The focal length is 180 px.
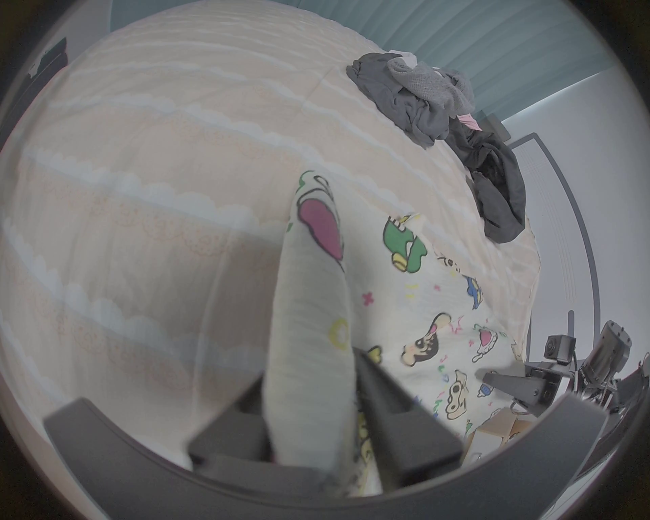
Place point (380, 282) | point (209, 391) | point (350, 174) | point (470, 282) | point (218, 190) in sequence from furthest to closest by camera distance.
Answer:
1. point (470, 282)
2. point (350, 174)
3. point (380, 282)
4. point (218, 190)
5. point (209, 391)

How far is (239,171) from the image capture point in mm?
103

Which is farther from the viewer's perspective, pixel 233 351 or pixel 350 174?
pixel 350 174

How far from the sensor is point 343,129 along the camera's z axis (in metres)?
0.160

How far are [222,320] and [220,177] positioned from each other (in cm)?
8.7

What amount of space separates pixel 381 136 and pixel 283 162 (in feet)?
0.496

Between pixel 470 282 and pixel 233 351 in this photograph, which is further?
pixel 470 282

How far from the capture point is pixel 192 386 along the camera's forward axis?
0.067 metres

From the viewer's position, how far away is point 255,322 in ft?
0.299

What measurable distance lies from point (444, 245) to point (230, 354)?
0.241 m

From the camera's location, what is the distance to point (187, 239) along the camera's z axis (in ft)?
0.271

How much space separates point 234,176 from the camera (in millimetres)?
101

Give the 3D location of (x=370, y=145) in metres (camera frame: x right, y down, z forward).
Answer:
(0.052, -0.130, 0.173)

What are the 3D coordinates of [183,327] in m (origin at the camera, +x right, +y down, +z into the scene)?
(-0.074, 0.035, 0.073)

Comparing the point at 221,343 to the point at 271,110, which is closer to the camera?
the point at 221,343

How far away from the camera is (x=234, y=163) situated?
0.336ft

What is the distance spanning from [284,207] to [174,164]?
0.267 ft

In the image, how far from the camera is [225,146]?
0.102 m

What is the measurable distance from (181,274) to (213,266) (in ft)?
0.060

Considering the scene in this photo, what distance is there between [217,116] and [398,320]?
21.1cm

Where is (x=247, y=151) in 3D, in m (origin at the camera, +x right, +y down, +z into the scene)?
(-0.056, -0.079, 0.109)

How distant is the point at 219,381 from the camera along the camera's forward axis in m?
0.075

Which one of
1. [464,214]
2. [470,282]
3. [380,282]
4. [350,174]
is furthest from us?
[464,214]
